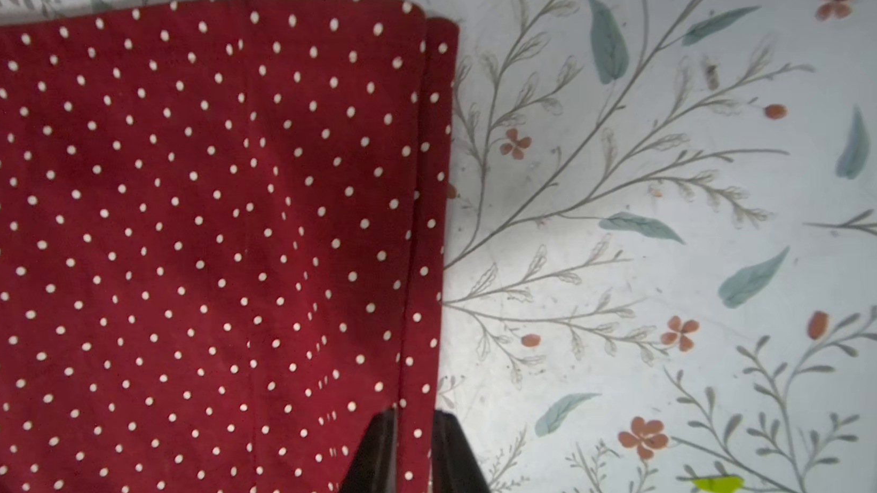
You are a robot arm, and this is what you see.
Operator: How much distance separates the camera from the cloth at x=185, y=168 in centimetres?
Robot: ~16.5 cm
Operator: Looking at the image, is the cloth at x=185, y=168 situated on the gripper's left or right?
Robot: Left
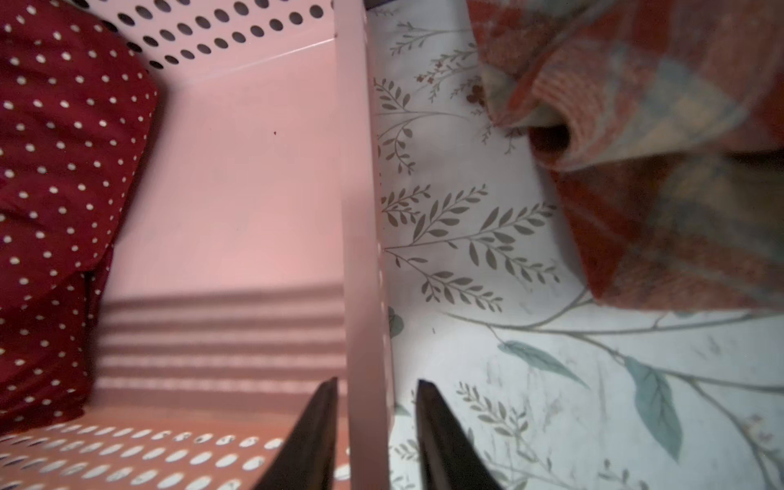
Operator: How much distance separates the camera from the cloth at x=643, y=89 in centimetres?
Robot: ~8.0 cm
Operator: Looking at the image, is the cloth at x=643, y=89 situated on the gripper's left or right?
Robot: Right
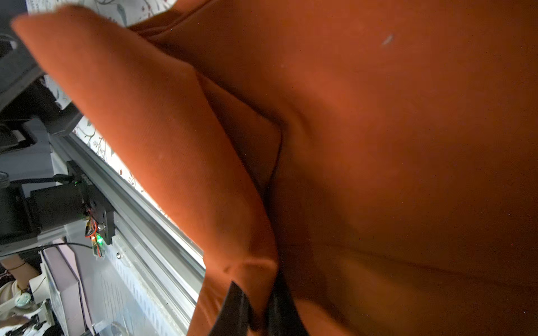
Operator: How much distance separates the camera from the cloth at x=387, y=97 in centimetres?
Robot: ~6.5 cm
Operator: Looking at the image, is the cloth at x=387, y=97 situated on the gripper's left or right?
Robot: Right
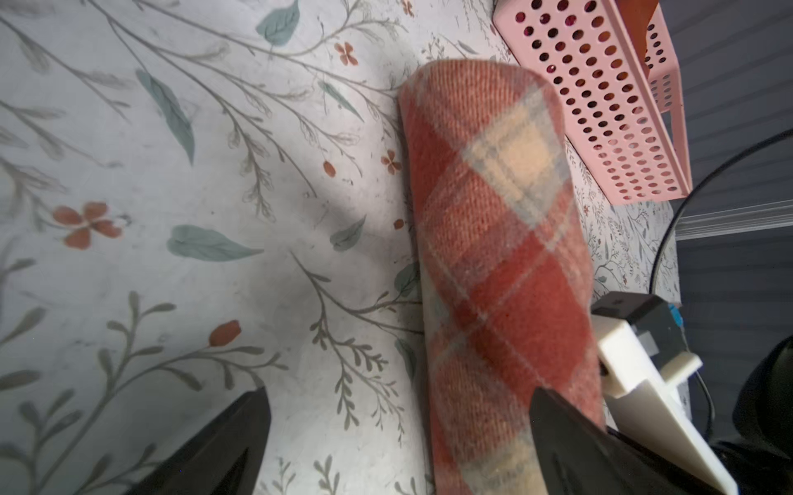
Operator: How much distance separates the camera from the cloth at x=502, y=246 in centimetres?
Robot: ~11.9 cm
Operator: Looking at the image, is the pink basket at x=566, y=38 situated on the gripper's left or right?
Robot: Right
